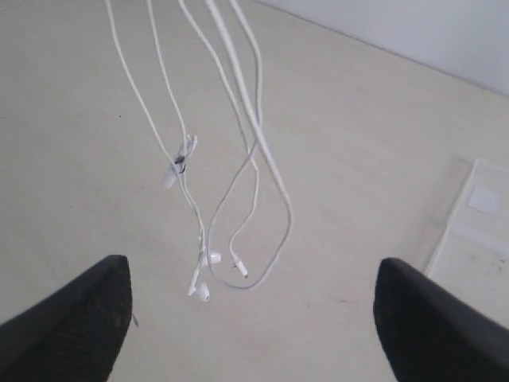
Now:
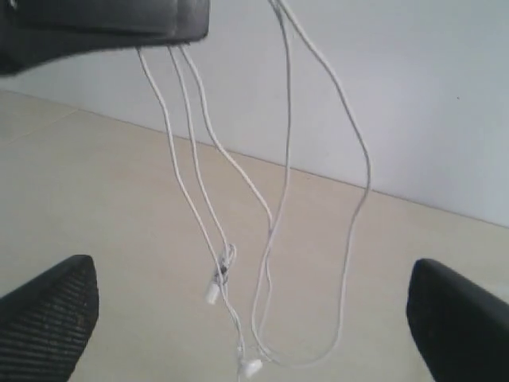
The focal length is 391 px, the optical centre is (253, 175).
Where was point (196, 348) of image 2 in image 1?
[216, 195]
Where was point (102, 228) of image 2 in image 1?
[141, 80]
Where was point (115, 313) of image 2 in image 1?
[148, 157]
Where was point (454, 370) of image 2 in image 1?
on the gripper
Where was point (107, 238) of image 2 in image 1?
[145, 90]
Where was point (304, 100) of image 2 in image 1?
out of view
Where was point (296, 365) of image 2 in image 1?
[301, 219]
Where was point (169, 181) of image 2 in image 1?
[208, 38]
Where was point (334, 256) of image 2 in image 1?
[360, 128]
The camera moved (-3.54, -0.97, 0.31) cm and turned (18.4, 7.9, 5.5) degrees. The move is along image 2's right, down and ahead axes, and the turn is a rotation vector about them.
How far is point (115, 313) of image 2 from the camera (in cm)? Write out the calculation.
Match in image 1: (148, 157)
Lens distortion: small
Corrected for the turn = (148, 157) rotated by (-18.4, -7.9, -5.5) degrees = (86, 302)
Disparity in x = 86 - 115 = -29 px
Pixels from centre = 86 - 253 = -167 px
Depth = (focal length * move right - pixels from centre * move ahead) / disparity = (391 * (-3.54) - (-167) * 0.31) / (-29) = (-1384.14 - (-51.77)) / (-29) = -1332.37 / (-29) = 45.9 cm
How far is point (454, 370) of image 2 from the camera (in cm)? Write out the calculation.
Match in image 1: it moves with the camera, so can't triangulate
Depth: about 9.7 cm
